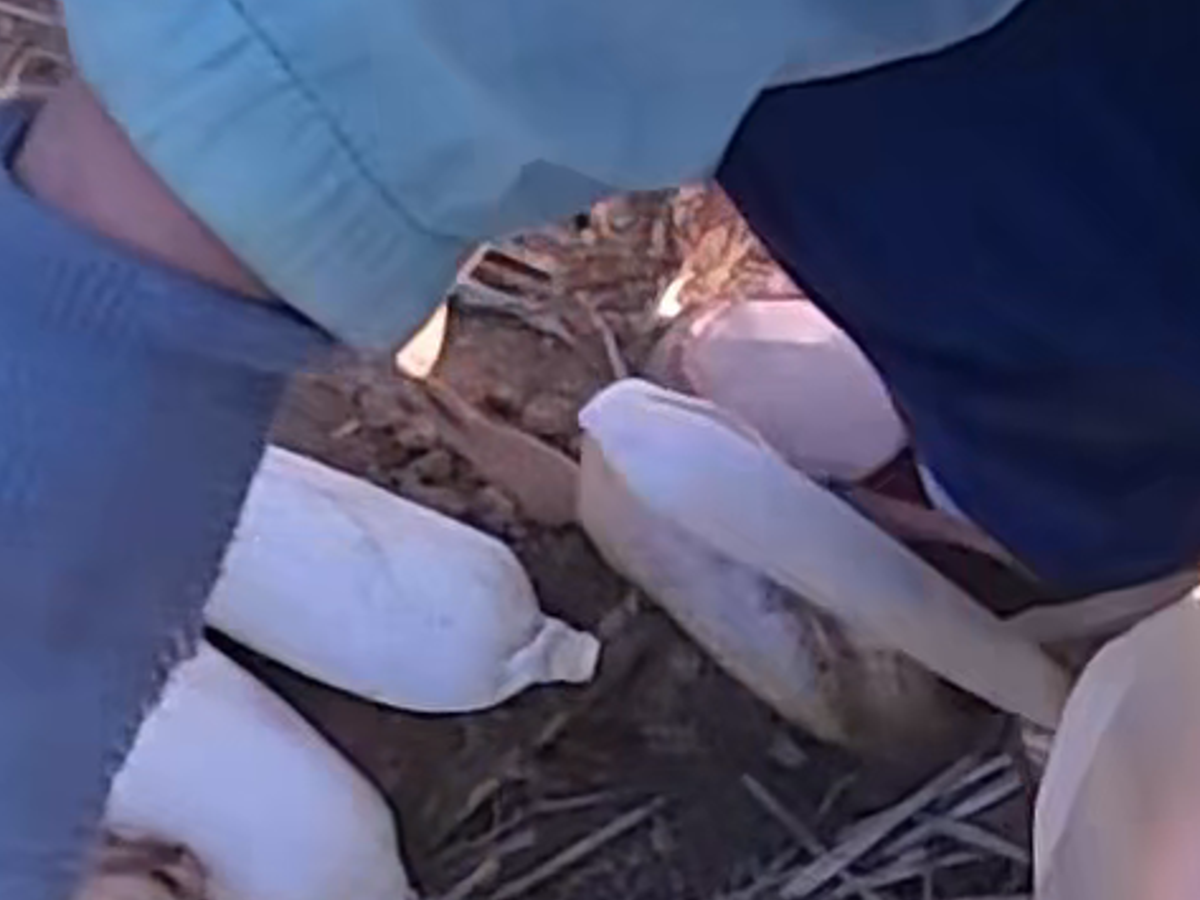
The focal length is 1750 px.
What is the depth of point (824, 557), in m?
0.59
